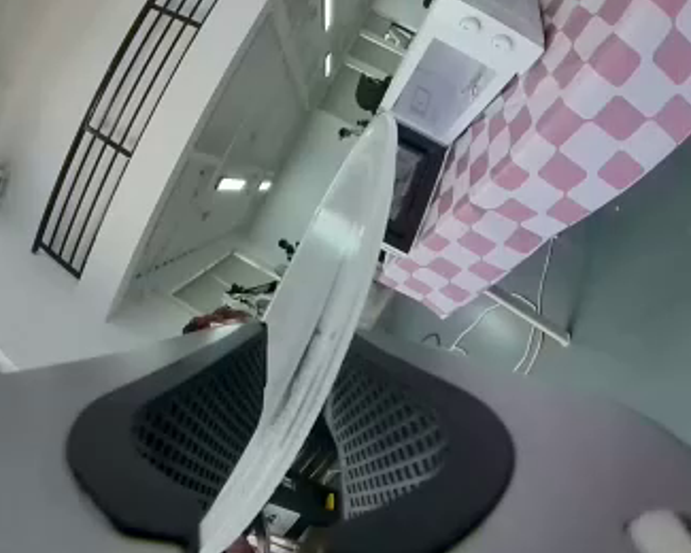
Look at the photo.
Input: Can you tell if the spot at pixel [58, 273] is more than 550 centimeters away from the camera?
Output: No.
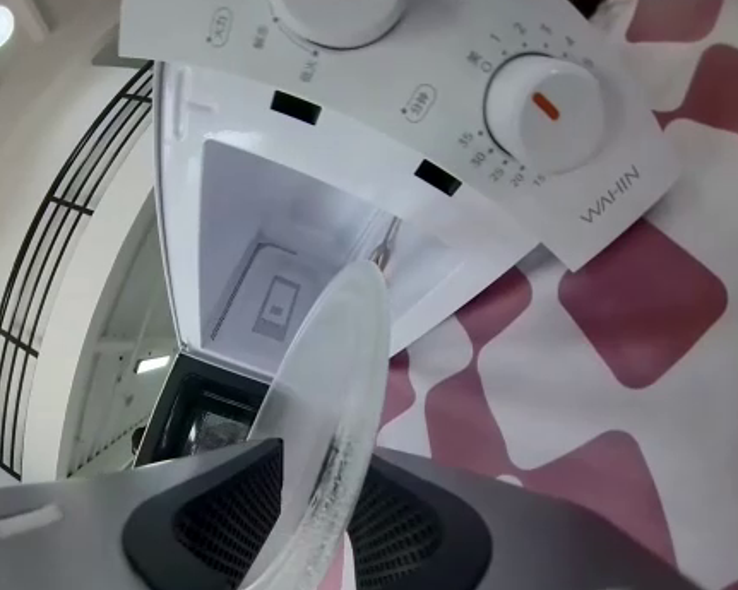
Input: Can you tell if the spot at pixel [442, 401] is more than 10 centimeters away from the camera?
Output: Yes.
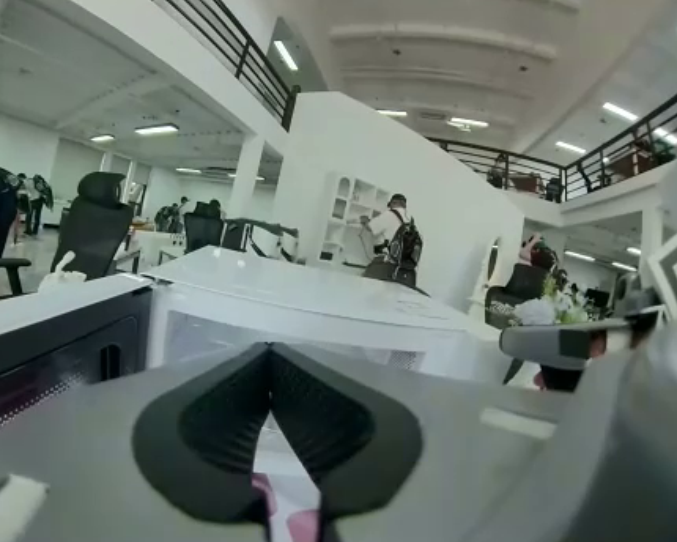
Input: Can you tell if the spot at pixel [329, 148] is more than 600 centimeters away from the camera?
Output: No.
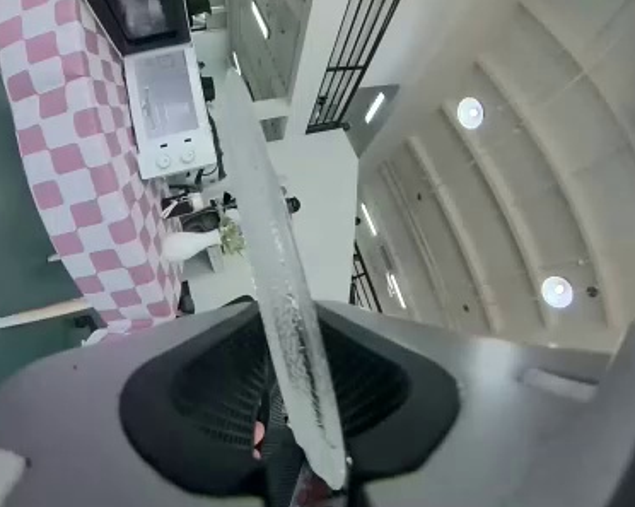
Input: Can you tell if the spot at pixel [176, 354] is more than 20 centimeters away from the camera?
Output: No.
